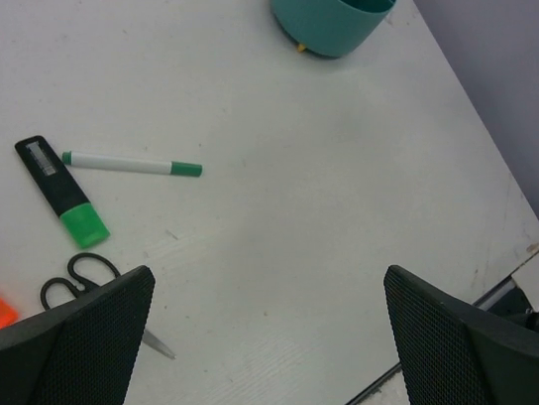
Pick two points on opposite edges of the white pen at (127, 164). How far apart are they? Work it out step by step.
True span ~ 12.2 cm
Edges: (61, 158), (201, 171)
Span in pixels = sqrt((201 - 61)**2 + (171 - 158)**2) = 141 px
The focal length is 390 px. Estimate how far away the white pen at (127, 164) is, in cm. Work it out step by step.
Distance = focal length * true span / span in pixels = 390 * 12.2 / 141 = 33.7 cm
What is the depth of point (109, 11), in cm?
40.3
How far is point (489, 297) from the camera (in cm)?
51.8
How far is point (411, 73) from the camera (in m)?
0.607
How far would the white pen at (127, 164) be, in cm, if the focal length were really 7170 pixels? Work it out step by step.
Distance = focal length * true span / span in pixels = 7170 * 12.2 / 141 = 620.4 cm
